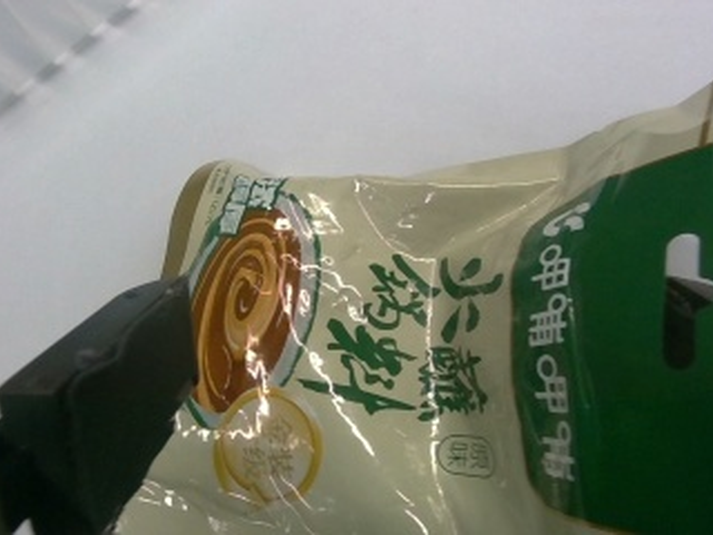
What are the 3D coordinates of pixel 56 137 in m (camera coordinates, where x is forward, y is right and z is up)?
(0.227, -0.138, 0.060)

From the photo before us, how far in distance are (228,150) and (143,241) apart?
0.049m

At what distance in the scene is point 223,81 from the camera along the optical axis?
0.722 ft

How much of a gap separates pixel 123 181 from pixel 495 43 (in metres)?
0.163

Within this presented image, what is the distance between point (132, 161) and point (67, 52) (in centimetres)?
9.4

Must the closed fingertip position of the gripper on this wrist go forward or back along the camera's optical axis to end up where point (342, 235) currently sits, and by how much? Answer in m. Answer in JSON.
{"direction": "forward", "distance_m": 0.032}

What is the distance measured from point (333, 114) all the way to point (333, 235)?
7.2 centimetres

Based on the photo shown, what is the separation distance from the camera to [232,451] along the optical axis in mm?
127

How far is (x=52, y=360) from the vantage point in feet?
0.216

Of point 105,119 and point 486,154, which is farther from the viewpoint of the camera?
point 105,119

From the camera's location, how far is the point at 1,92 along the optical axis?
9.43 inches

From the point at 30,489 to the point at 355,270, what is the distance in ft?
0.292

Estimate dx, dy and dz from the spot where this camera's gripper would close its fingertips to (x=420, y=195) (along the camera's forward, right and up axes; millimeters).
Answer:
(44, 7, 30)

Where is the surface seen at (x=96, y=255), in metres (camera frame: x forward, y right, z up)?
(0.187, -0.098, 0.005)

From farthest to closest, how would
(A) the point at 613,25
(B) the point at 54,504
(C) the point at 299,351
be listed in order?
(A) the point at 613,25 → (C) the point at 299,351 → (B) the point at 54,504

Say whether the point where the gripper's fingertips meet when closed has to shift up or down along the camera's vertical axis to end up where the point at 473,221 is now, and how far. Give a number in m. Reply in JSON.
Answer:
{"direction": "up", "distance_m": 0.021}

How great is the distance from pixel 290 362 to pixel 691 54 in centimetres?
17.7

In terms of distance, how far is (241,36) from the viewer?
0.234m

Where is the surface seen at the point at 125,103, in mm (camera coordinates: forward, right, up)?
(228, -107, 76)

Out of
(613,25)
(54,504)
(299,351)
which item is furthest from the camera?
(613,25)

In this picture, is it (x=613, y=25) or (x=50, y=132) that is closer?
(x=613, y=25)

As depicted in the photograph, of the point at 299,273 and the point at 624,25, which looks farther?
the point at 624,25

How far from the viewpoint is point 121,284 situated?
0.178m

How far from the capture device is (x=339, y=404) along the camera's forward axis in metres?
0.128

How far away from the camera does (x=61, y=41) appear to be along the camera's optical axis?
24.5 cm

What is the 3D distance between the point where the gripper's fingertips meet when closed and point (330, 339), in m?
0.033

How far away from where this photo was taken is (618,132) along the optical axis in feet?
0.518
